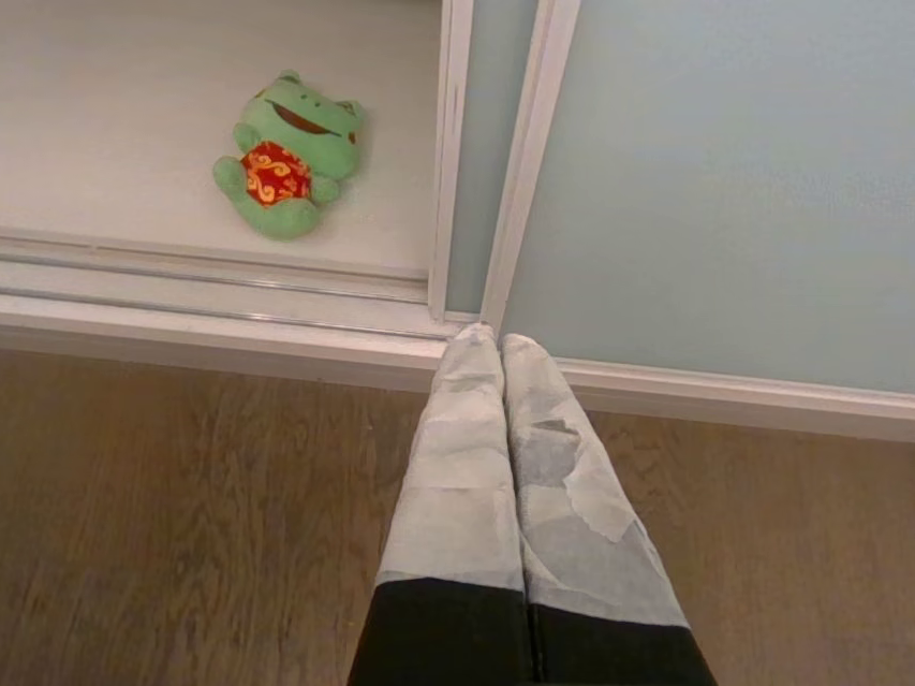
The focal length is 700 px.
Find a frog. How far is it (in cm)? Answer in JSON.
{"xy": [296, 130], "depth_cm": 70.8}
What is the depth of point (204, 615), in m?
0.655
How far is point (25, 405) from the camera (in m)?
0.734
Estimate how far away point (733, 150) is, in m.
0.438
